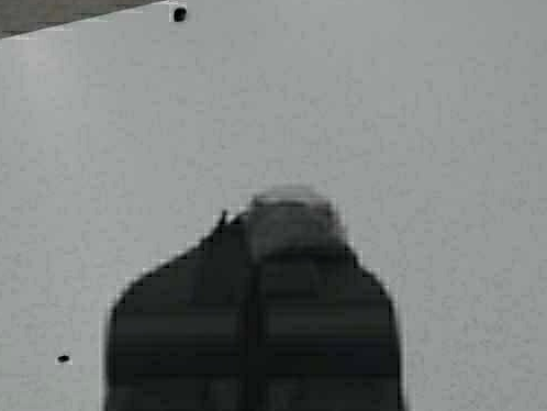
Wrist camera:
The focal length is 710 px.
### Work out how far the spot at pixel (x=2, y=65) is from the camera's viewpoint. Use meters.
I'd estimate 0.989 meters.

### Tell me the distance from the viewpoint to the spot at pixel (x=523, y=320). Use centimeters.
Depth: 62.4 centimeters.

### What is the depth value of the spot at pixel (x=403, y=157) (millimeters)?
Around 799 millimeters.

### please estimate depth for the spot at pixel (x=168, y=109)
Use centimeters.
88.9 centimeters, roughly.

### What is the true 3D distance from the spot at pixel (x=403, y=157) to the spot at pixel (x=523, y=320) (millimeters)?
245 millimeters

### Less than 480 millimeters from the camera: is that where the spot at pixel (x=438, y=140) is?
nope

